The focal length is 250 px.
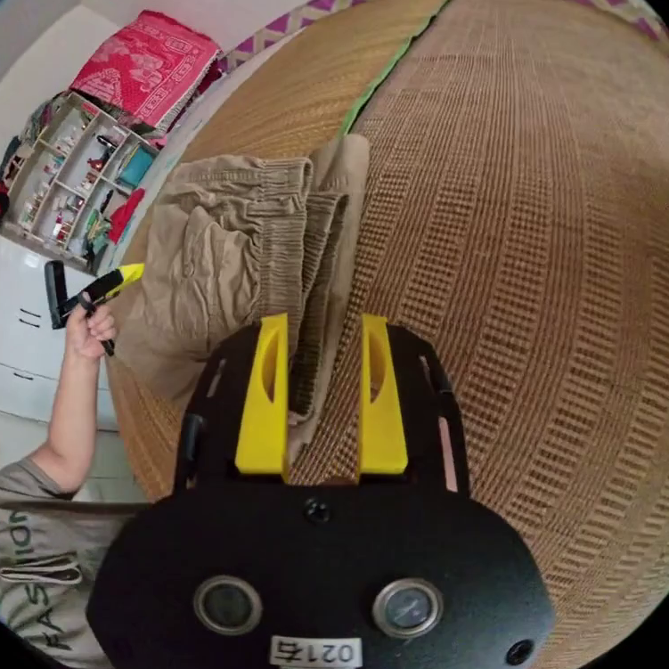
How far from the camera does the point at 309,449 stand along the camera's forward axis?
25.1cm

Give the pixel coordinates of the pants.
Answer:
(239, 256)

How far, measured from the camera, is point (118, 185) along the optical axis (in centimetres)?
172.1

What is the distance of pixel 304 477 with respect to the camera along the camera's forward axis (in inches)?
9.73

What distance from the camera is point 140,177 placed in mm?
1852

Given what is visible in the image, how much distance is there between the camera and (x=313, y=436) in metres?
0.25

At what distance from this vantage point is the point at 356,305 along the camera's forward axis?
0.838ft

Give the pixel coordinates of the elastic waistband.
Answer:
[288, 238]

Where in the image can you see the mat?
(381,74)

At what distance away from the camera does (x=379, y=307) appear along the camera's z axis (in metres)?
0.24

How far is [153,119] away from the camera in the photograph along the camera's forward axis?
1.39 m

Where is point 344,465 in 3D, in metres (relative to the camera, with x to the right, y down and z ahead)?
(0.010, 0.129, 0.228)
